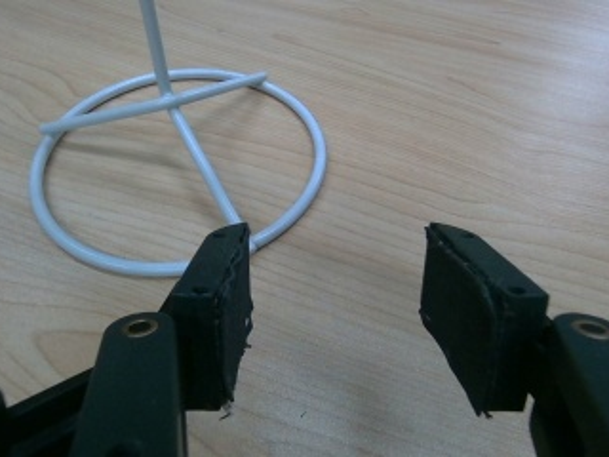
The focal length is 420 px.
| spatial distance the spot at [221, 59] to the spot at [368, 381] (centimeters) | 20 |
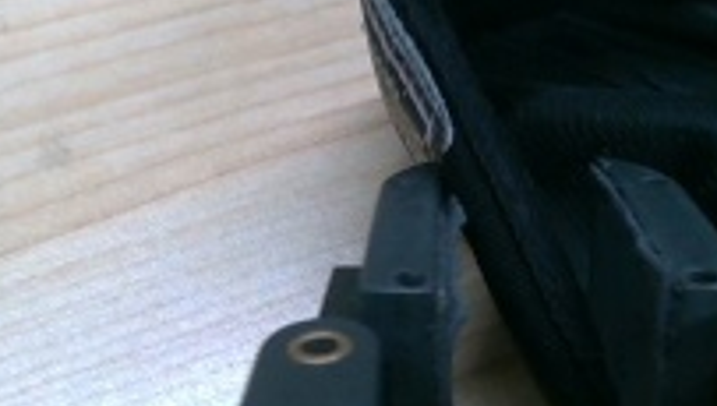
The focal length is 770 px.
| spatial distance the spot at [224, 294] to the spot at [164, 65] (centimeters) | 5 |
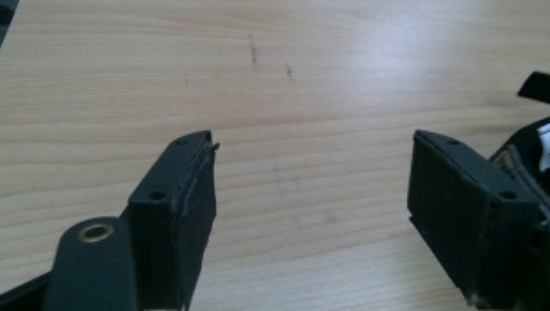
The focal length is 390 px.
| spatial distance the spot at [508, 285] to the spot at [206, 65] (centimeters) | 20 |
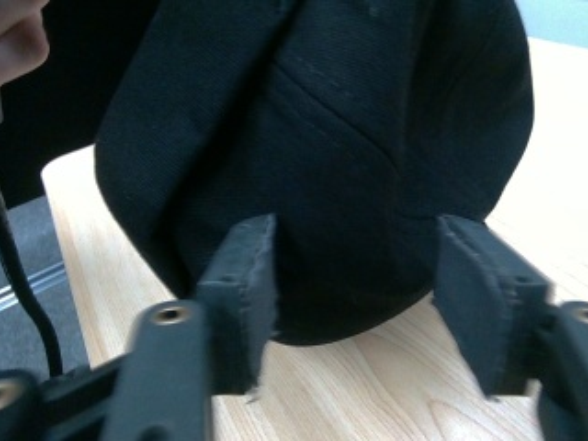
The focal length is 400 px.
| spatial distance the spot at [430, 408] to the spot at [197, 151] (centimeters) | 15 |
